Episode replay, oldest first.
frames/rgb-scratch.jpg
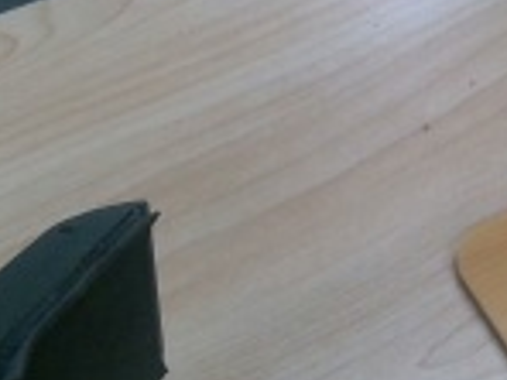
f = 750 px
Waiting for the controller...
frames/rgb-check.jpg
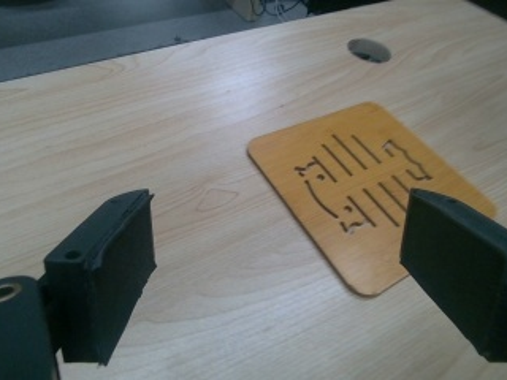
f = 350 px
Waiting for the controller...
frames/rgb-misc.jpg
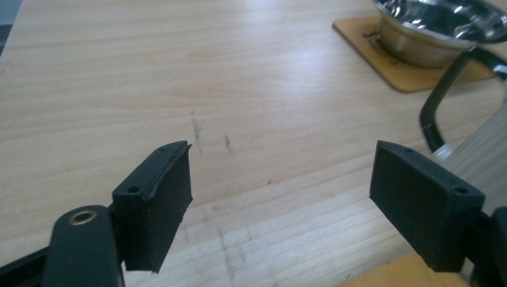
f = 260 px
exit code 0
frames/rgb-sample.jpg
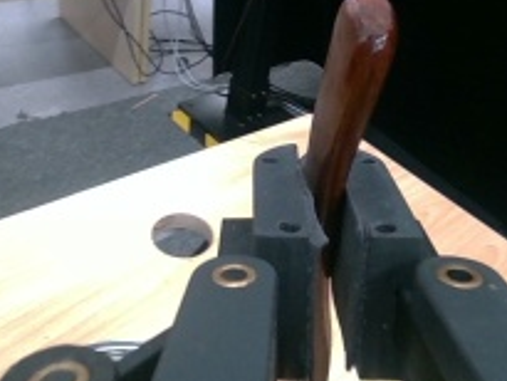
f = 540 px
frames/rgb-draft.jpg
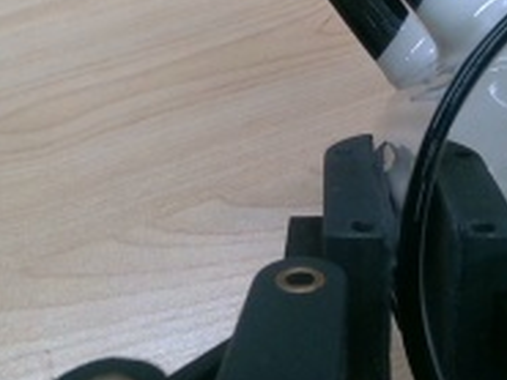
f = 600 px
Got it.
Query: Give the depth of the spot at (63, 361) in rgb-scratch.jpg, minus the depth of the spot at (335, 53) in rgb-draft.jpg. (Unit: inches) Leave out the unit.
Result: -5.5
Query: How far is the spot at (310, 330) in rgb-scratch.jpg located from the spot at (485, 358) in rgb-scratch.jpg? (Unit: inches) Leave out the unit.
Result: 1.9
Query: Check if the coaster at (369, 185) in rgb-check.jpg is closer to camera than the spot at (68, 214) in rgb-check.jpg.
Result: no
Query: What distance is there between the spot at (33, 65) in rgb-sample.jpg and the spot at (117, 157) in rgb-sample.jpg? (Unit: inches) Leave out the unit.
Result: 21.4
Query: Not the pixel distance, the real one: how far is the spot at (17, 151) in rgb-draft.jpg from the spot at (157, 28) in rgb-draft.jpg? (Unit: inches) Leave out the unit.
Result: 2.6
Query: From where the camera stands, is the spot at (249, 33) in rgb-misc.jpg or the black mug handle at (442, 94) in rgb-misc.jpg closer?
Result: black mug handle at (442, 94) in rgb-misc.jpg
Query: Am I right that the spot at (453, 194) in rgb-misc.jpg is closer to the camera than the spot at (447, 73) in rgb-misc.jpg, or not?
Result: yes
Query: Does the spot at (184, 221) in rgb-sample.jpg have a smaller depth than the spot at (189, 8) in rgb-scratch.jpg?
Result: no
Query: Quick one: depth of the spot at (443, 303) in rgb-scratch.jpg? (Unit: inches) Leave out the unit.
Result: 7.8
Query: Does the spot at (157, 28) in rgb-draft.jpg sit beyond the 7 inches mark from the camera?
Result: yes
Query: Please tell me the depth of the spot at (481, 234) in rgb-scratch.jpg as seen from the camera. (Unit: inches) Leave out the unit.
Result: 8.1
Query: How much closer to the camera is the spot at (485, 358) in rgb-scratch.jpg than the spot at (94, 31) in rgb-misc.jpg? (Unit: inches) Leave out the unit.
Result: 3.3
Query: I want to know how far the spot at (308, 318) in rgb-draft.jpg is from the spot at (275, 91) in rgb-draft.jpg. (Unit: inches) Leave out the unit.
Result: 6.0
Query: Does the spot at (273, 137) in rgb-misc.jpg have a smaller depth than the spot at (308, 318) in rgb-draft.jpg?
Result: no
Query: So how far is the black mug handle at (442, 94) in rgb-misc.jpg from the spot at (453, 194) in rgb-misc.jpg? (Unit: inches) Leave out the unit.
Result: 5.3
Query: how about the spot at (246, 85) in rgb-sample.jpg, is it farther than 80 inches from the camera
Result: no
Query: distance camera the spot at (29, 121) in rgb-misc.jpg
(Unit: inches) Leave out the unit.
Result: 7.6
